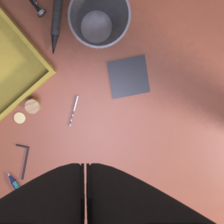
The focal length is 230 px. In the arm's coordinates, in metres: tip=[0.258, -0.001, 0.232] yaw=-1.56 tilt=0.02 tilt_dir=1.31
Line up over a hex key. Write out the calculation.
Hex key: at (26, 158)
Going straight down, the gripper lands at: (85, 98)
Gap right in the picture ≈ -0.106 m
Gap up in the picture ≈ -0.109 m
Picture right, in the arm's axes = (cos(yaw), sin(yaw)) = (cos(-1.56), sin(-1.56)) = (0.011, -1.000)
Picture up, in the arm's axes = (-sin(yaw), cos(yaw)) = (1.000, 0.011)
Move = gap right · picture right + gap up · picture up = -0.106 · (0.011, -1.000) + (-0.109) · (1.000, 0.011) = (-0.110, 0.105) m
Goal = tip + move = (0.258, -0.001) + (-0.110, 0.105) = (0.148, 0.104) m
Distance to move = √((-0.110)² + 0.105²) = 0.152 m
Lined up before the move (within 0.02 m)? 0.152 ≥ 0.02, so no
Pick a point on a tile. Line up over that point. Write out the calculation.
Tile: at (128, 76)
Going straight down, the gripper lands at: (85, 98)
Gap right in the picture ≈ 0.070 m
Gap up in the picture ≈ 0.037 m
Picture right, in the arm's axes = (cos(yaw), sin(yaw)) = (cos(-1.56), sin(-1.56)) = (0.011, -1.000)
Picture up, in the arm's axes = (-sin(yaw), cos(yaw)) = (1.000, 0.011)
Move = gap right · picture right + gap up · picture up = 0.070 · (0.011, -1.000) + 0.037 · (1.000, 0.011) = (0.038, -0.070) m
Goal = tip + move = (0.258, -0.001) + (0.038, -0.070) = (0.296, -0.071) m
Distance to move = √(0.038² + (-0.070)²) = 0.080 m
Lined up before the move (within 0.02 m)? 0.080 ≥ 0.02, so no
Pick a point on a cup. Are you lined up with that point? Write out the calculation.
Cup: at (99, 21)
Going straight down, the gripper lands at: (85, 98)
Gap right in the picture ≈ 0.020 m
Gap up in the picture ≈ 0.124 m
Picture right, in the arm's axes = (cos(yaw), sin(yaw)) = (cos(-1.56), sin(-1.56)) = (0.011, -1.000)
Picture up, in the arm's axes = (-sin(yaw), cos(yaw)) = (1.000, 0.011)
Move = gap right · picture right + gap up · picture up = 0.020 · (0.011, -1.000) + 0.124 · (1.000, 0.011) = (0.124, -0.019) m
Goal = tip + move = (0.258, -0.001) + (0.124, -0.019) = (0.382, -0.020) m
Distance to move = √(0.124² + (-0.019)²) = 0.125 m
Lined up (within 0.02 m)? 0.125 ≥ 0.02, so no
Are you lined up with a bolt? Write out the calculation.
Bolt: at (38, 9)
Going straight down, the gripper lands at: (85, 98)
Gap right in the picture ≈ -0.074 m
Gap up in the picture ≈ 0.140 m
Picture right, in the arm's axes = (cos(yaw), sin(yaw)) = (cos(-1.56), sin(-1.56)) = (0.011, -1.000)
Picture up, in the arm's axes = (-sin(yaw), cos(yaw)) = (1.000, 0.011)
Move = gap right · picture right + gap up · picture up = -0.074 · (0.011, -1.000) + 0.140 · (1.000, 0.011) = (0.139, 0.076) m
Goal = tip + move = (0.258, -0.001) + (0.139, 0.076) = (0.397, 0.075) m
Distance to move = √(0.139² + 0.076²) = 0.158 m
Lined up (within 0.02 m)? 0.158 ≥ 0.02, so no
